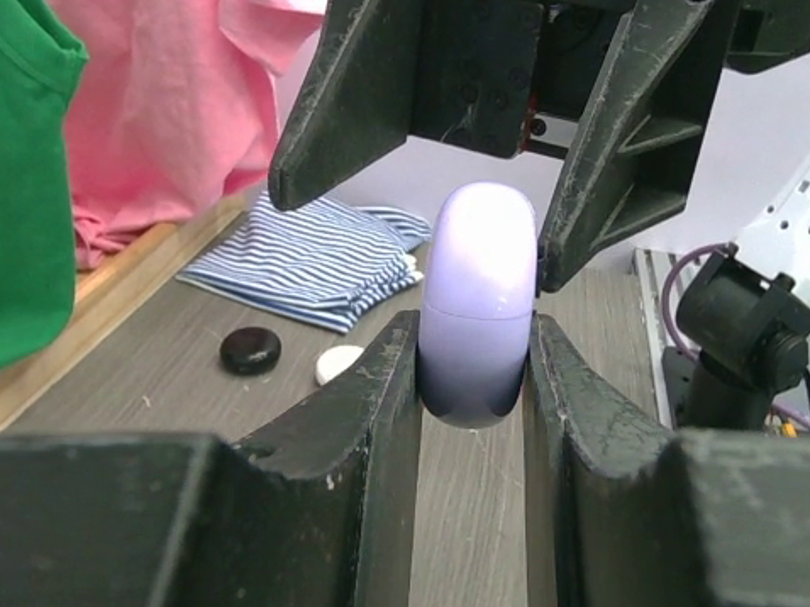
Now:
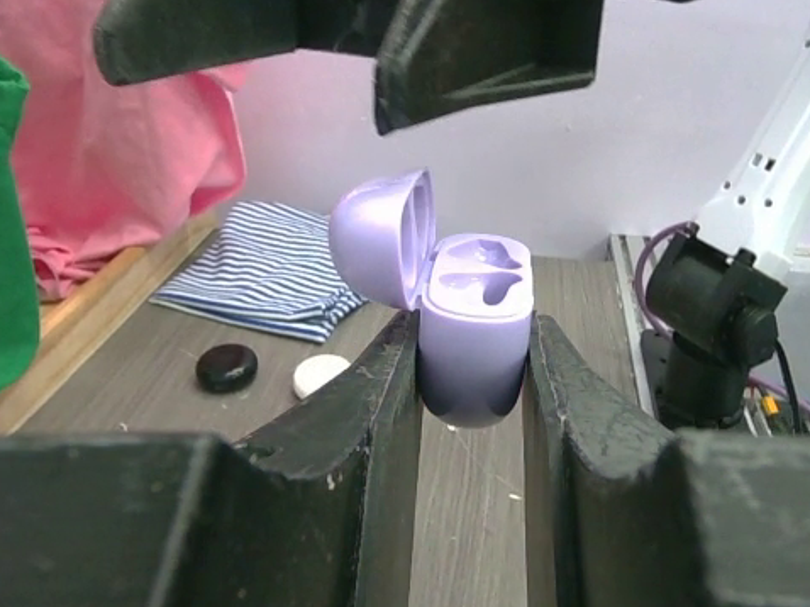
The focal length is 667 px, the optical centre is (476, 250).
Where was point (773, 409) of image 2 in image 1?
[792, 435]
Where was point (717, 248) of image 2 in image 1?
[756, 271]
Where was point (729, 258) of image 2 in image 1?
[766, 282]
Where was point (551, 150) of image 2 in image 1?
hidden
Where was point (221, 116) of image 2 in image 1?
[262, 99]
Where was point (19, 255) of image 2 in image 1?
[61, 222]
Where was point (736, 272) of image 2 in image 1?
[773, 296]
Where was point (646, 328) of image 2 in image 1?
[668, 344]
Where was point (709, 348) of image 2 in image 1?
[738, 370]
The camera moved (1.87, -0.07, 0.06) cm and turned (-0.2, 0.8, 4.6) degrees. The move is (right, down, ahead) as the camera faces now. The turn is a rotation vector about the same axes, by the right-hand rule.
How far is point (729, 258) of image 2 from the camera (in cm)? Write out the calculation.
In image 1: (766, 282)
Lens distortion: small
Corrected for the turn = (766, 282) rotated by (0.2, -0.8, -4.6) degrees = (756, 257)
Disparity in x = 756 − 729 = 27 px
Pixels from centre = 756 − 476 = 280 px
Depth = (focal length × move right − pixels from centre × move ahead) / disparity = (667 × 1.87 − 280 × 0.06) / 27 = (1247.29 − 16.8) / 27 = 1230.49 / 27 = 45.6 cm
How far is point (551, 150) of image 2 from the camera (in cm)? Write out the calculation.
In image 1: hidden, so can't triangulate
Depth ≈ 77.8 cm
